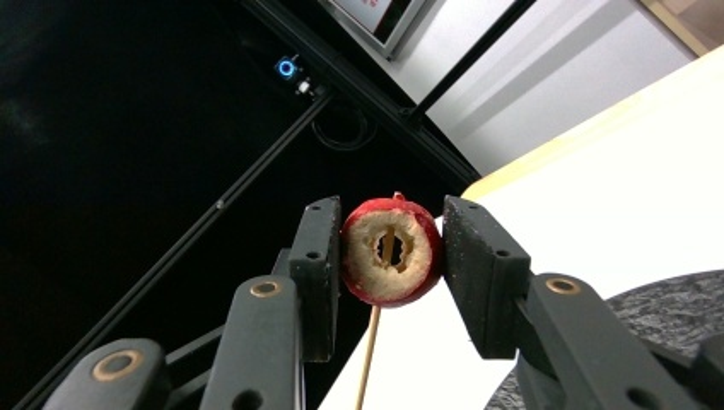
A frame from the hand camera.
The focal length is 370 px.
Camera-to-pixel column 296, row 53 range (cm)?
Answer: 156.1 centimeters
Camera-to-pixel column 381, row 156 range (cm)?
Answer: 163.0 centimeters
Camera-to-pixel column 690, row 325 range (cm)?
Answer: 15.1 centimeters
Camera-to-pixel column 31, row 246 range (cm)?
Answer: 106.6 centimeters
Camera-to-pixel column 685, row 52 range (cm)?
Answer: 111.7 centimeters
Camera-to-pixel column 115, row 260 range (cm)?
Answer: 113.5 centimeters
Now find how far pixel column 115, row 260 is from pixel column 381, row 156. Answer in cm.
Answer: 105.3 centimeters
